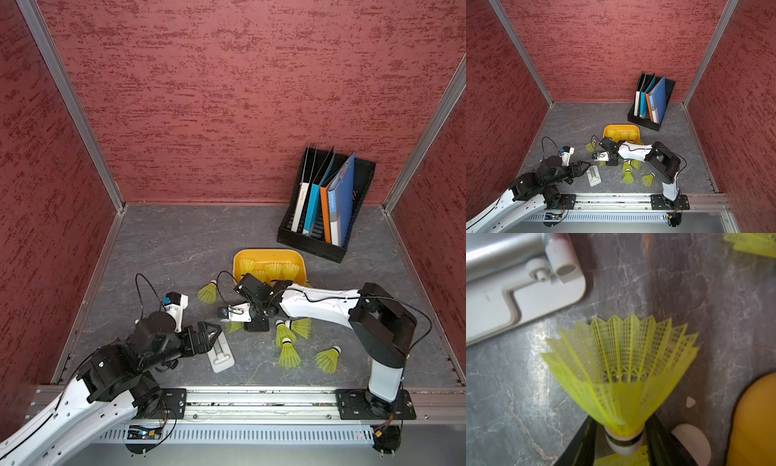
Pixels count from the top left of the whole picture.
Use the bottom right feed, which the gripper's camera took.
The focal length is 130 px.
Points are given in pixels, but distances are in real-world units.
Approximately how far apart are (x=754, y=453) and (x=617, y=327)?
0.124 m

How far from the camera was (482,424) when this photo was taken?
0.089 m

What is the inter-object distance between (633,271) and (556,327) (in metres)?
0.062

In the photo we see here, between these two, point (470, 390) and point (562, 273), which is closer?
point (562, 273)

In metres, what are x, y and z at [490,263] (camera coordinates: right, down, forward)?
(-0.059, -0.036, 0.058)

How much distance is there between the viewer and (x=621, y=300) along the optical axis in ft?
0.291

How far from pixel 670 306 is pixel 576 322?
0.067m

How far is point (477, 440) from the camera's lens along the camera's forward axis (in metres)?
0.090

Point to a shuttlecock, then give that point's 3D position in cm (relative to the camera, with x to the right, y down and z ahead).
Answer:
[621,357], at (0.0, 0.5, 9.3)

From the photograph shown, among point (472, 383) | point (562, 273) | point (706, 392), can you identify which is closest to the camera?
point (562, 273)

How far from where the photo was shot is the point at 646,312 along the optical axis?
0.303 ft

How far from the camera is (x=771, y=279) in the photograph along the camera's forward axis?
0.332 ft

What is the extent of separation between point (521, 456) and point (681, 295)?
16.0 centimetres

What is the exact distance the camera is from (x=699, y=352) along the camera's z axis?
0.103 metres

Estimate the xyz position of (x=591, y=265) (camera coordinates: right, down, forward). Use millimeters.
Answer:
(-19, -50, 83)

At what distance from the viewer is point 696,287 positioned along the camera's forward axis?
0.094m

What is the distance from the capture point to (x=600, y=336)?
0.292ft

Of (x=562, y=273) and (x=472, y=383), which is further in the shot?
(x=472, y=383)
